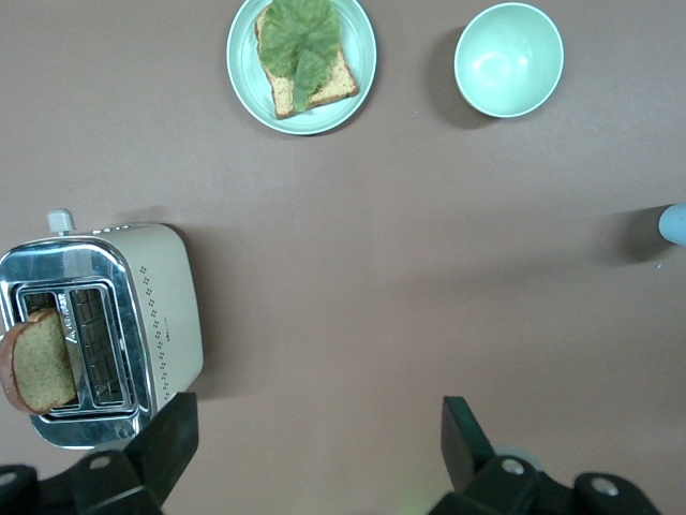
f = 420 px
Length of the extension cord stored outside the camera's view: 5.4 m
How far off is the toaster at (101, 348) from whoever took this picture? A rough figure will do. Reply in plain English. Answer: The toaster at (101, 348) sits about 19 inches away.
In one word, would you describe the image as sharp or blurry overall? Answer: Sharp
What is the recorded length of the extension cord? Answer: The recorded length of the extension cord is 5.4 m.
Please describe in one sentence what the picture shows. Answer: The picture shows a toaster holding a slice of bread, a plate with a leaf on bread, a pale green bowl and part of a blue object on a greyish-brown surface, with dark gripper parts at the lower edge.
